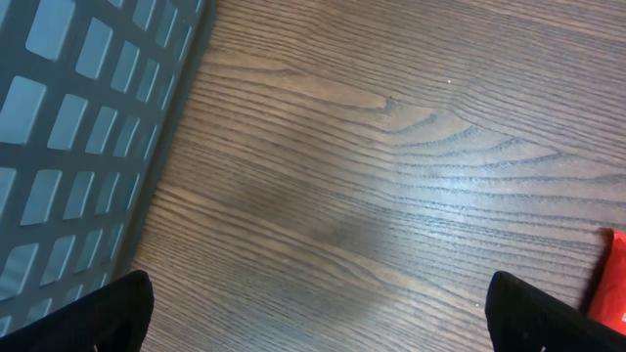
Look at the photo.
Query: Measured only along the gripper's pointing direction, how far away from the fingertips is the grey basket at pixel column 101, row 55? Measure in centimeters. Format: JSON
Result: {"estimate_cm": 9.0}
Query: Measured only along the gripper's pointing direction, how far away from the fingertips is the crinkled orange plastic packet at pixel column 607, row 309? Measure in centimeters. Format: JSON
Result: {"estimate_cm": 8.0}
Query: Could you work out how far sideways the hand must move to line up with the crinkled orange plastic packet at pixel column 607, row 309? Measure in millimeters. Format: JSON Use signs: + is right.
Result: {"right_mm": 197}
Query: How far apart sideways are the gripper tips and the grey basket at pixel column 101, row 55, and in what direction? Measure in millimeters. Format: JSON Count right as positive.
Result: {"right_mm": -102}
